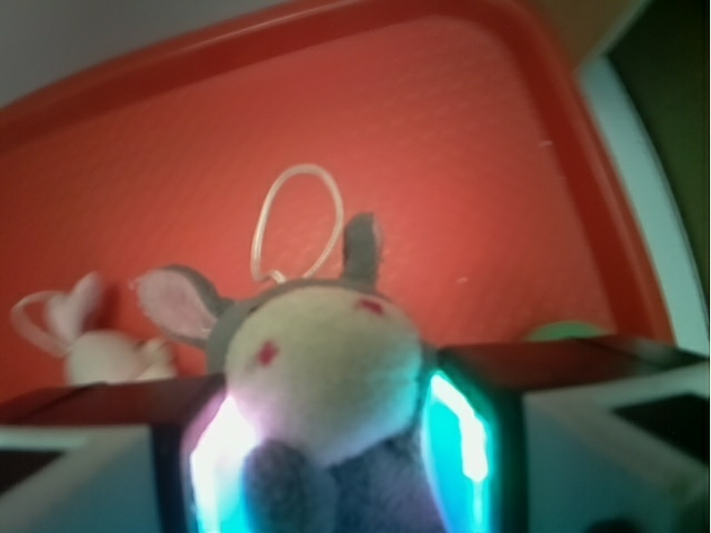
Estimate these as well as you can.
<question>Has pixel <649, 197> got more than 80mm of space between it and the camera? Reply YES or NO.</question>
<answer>YES</answer>
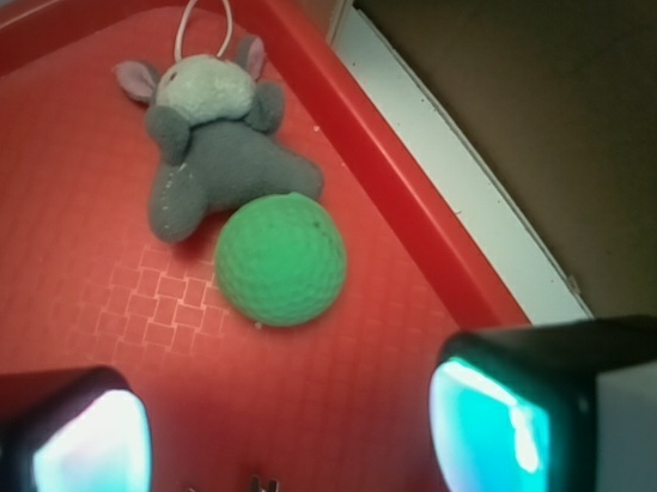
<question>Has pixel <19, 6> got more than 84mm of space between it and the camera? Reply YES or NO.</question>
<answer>YES</answer>
